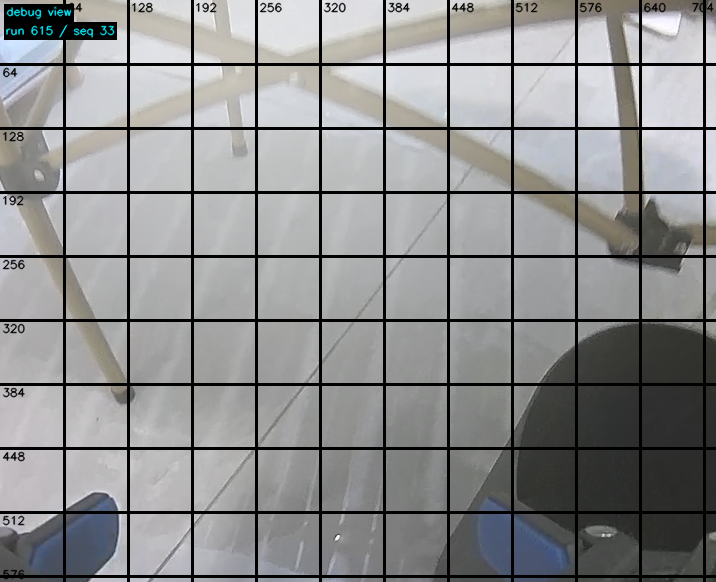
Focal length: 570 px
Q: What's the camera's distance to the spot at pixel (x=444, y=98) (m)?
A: Its depth is about 0.947 meters.
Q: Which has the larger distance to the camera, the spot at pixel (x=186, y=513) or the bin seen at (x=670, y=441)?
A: Looks like the spot at pixel (x=186, y=513).
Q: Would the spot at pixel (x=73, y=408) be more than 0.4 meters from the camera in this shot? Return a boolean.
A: true
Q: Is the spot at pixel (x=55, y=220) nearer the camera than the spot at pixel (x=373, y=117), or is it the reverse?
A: The spot at pixel (x=373, y=117) is closer to the camera.
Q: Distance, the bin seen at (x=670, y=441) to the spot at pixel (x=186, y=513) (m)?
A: Approximately 0.422 meters.
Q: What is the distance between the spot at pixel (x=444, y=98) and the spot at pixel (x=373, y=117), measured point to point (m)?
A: Around 0.750 meters.
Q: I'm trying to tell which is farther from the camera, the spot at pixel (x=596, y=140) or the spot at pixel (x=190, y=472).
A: It's the spot at pixel (x=596, y=140).
